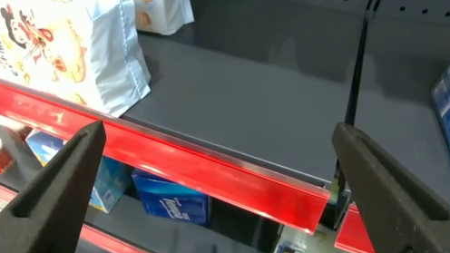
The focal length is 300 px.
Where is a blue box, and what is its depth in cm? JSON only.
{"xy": [171, 200], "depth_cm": 59.3}
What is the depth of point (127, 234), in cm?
64.9
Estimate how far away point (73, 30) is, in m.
0.22
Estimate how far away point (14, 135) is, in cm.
81.9
